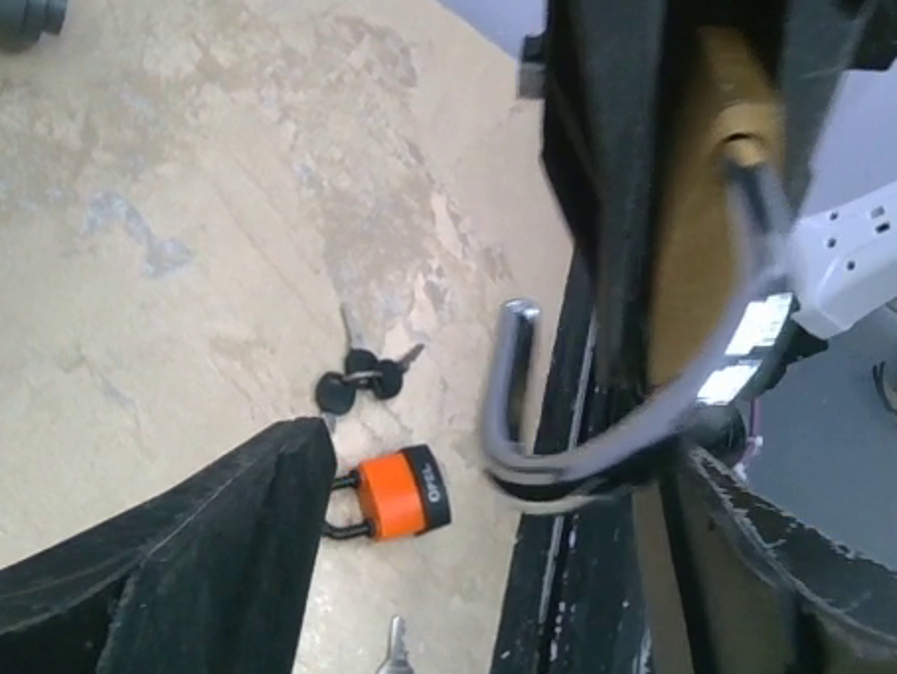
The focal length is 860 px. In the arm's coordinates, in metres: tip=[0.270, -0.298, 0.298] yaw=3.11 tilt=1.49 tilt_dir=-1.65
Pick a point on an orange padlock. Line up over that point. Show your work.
Orange padlock: pixel (396, 483)
Where the gripper would land: (478, 441)
Offset right in the image: about 0.108 m (measured parallel to the ground, though from here the point appears left of the landing spot)
Offset up in the image: about 0.119 m (measured parallel to the ground, though from here the point appears below the landing spot)
Image right, in the arm's axes = (cos(yaw), sin(yaw)) = (cos(3.11), sin(3.11)) = (-1.000, 0.032)
Image up, in the arm's axes = (-sin(yaw), cos(yaw)) = (-0.032, -1.000)
Move = offset right * image right + offset up * image up = 0.108 * (-1.000, 0.032) + 0.119 * (-0.032, -1.000) = (-0.112, -0.116) m
New position = tip + move = (0.270, -0.298) + (-0.112, -0.116) = (0.158, -0.414) m
Distance to move = sqrt((-0.112)^2 + (-0.116)^2) = 0.161 m
Lined up to begin with (within 0.02 m)? 0.161 >= 0.02, so no
